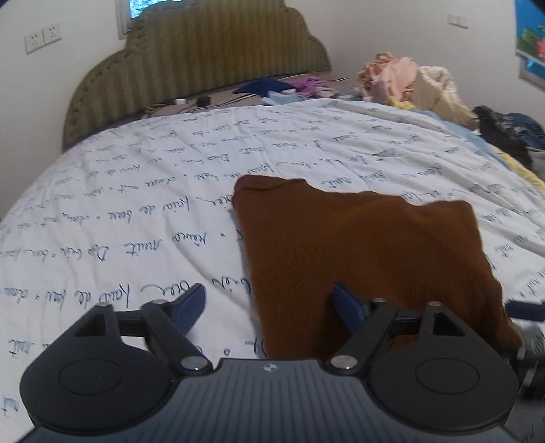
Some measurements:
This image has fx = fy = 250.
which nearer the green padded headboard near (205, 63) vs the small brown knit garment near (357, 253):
the small brown knit garment
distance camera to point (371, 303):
0.098 m
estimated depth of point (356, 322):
0.099 m
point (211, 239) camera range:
0.263 m
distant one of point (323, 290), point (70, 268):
point (70, 268)
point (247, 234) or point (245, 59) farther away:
point (245, 59)
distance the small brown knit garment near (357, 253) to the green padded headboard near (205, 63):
1.361 m
